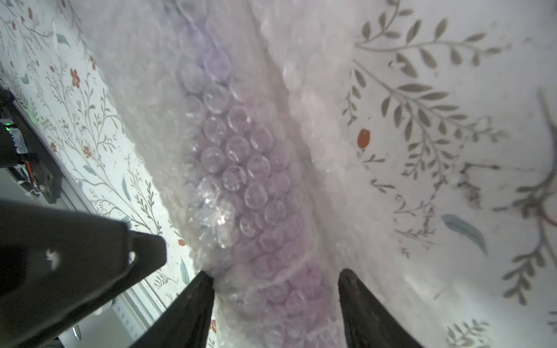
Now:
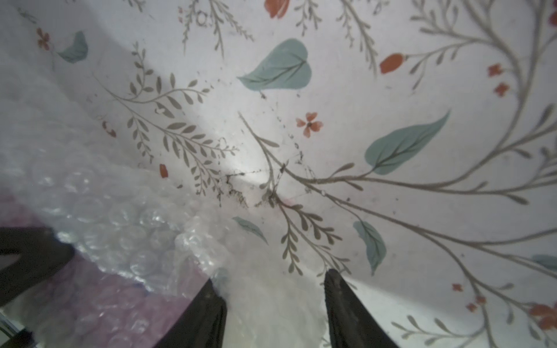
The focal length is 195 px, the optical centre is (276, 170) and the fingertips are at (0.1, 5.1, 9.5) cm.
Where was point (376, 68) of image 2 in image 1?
out of view
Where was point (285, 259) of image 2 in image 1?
[506, 280]
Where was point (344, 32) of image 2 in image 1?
out of view
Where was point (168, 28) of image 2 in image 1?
out of view
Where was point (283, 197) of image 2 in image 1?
[553, 210]
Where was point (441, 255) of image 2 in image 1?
out of view
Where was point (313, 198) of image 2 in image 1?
out of view
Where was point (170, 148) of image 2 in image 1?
[389, 113]
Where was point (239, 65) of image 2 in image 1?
out of view
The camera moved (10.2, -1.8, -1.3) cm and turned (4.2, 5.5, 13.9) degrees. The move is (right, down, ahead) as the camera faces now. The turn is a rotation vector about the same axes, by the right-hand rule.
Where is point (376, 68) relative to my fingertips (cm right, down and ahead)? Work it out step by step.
Match in image 1: out of view, so can't triangulate
Depth: about 7.7 cm
Right of the camera: about 4.0 cm
Down from the camera: about -3.8 cm
Offset = (right, down, depth) - fingertips = (4.0, -3.8, 7.7) - (0.1, 5.1, 9.5) = (3.9, -8.9, -1.8) cm
Is that point where the fingertips would close? no
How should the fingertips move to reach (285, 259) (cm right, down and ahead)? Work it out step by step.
Match in image 1: (506, 280)
Lens distortion: small
Corrected for the turn = (506, 280) rotated by (-4.2, -5.5, -13.9) degrees = (491, 233)
Disparity in x = 491 - 285 = 206 px
Pixels from centre = 491 - 276 = 215 px
Depth = (focal length * move right - pixels from centre * move ahead) / disparity = (195 * 10.2 - 215 * (-1.3)) / 206 = (1989 - (-279.5)) / 206 = 2268.5 / 206 = 11.0 cm
Right of the camera: about 0.5 cm
Down from the camera: about 4.7 cm
Offset = (right, down, depth) - fingertips = (0.5, 4.7, 11.0) - (0.1, 5.1, 9.5) = (0.4, -0.4, 1.5) cm
Is that point where the fingertips would close? no
